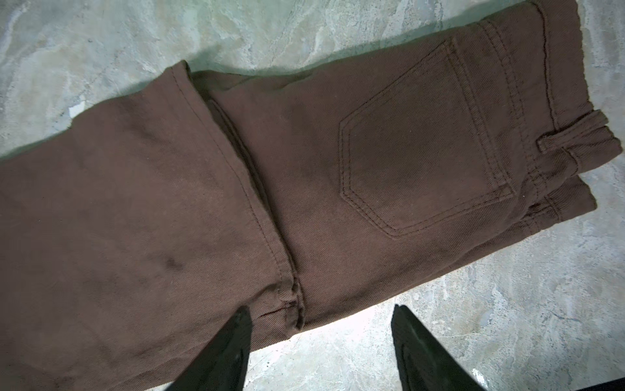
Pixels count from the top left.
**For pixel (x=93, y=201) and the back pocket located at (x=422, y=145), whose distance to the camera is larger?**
The farther one is pixel (x=93, y=201).

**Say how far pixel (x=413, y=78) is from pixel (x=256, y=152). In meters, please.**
Best guess: 0.146 m.

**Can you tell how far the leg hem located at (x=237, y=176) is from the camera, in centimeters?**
Its depth is about 19.6 cm.

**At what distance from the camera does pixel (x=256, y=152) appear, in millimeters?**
198 mm from the camera.

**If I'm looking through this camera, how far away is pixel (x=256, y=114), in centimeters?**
The camera is 19.5 cm from pixel (x=256, y=114).

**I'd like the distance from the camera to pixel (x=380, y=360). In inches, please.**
I'd say 8.9 in.

